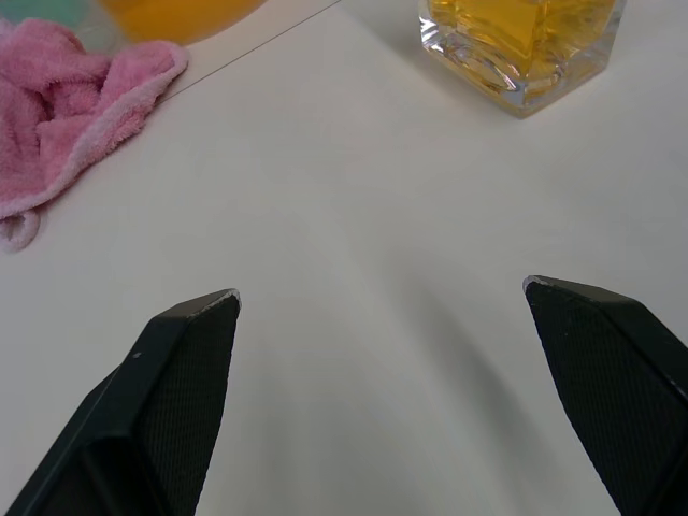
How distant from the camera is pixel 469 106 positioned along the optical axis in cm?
21.9

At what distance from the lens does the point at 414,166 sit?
0.206m

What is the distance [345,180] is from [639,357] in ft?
0.539

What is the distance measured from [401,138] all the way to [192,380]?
0.582ft

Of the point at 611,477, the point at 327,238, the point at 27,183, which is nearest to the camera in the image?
the point at 611,477

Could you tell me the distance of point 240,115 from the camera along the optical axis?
10.75 inches

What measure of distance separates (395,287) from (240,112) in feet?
0.563

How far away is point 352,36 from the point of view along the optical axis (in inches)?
11.26

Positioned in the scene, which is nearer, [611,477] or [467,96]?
[611,477]

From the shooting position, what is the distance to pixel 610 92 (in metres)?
0.199

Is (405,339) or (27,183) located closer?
(405,339)

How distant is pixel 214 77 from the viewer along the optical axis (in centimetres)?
30.8

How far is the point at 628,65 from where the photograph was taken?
20.5 centimetres

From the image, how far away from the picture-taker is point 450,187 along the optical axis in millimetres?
193

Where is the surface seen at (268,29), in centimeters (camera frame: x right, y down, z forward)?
(-5.7, -17.6, 32.5)

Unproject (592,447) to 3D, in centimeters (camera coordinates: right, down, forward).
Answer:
(4.5, 3.4, 7.5)

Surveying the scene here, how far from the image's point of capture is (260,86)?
0.935 ft

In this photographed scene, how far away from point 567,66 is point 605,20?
0.022 m

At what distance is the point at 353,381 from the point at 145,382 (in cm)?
10.4

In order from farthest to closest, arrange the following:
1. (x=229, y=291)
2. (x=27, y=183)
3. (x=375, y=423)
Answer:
1. (x=27, y=183)
2. (x=375, y=423)
3. (x=229, y=291)

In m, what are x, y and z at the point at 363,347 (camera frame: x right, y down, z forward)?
(0.008, 0.034, 0.161)
